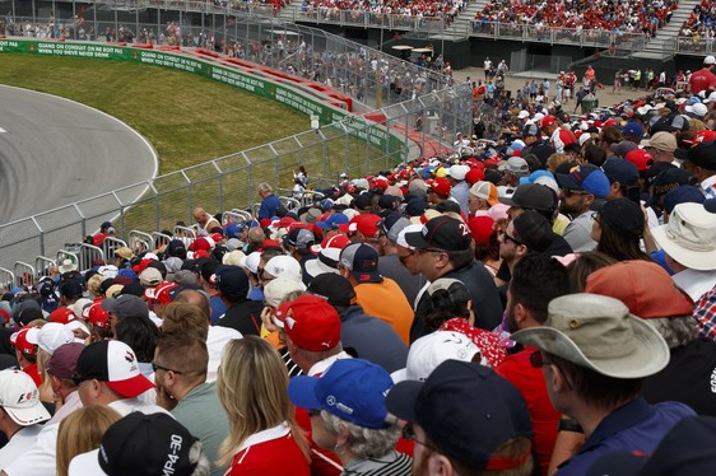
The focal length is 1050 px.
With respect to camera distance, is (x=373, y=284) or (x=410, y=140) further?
(x=410, y=140)

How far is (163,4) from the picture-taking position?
50.5 metres

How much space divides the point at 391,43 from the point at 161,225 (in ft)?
86.1

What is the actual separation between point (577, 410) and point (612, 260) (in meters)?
2.29

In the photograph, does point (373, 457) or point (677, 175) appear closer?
point (373, 457)

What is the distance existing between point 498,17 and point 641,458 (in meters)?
43.5

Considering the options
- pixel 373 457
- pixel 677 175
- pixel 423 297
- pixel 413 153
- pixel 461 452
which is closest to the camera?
pixel 461 452

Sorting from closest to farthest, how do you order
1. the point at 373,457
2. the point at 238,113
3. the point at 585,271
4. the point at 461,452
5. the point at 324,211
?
the point at 461,452 < the point at 373,457 < the point at 585,271 < the point at 324,211 < the point at 238,113

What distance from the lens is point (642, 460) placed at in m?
3.02

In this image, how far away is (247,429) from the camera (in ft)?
16.5

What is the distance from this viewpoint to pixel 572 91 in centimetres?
3851

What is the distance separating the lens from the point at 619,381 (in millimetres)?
4041

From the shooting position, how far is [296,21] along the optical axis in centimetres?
4958

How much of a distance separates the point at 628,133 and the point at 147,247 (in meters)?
8.89

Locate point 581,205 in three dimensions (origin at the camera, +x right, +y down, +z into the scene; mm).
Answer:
(2080, -302, 10009)

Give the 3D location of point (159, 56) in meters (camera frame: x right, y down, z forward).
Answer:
(-8.91, -8.17, 47.00)

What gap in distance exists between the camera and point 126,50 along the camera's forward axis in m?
48.0

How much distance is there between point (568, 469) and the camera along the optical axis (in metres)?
3.91

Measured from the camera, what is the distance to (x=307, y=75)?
4020 cm

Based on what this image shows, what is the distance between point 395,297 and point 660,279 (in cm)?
320

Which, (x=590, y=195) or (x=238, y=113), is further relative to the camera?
(x=238, y=113)

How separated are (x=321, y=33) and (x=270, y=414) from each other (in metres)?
35.4

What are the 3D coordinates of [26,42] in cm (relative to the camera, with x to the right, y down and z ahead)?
(-1608, -950, 5025)
